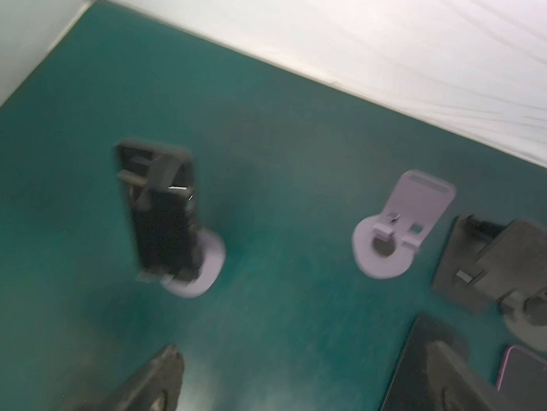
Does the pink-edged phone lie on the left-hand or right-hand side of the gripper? right
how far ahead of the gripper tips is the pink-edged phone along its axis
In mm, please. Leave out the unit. 146
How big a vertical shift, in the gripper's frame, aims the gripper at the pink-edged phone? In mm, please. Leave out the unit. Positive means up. -233
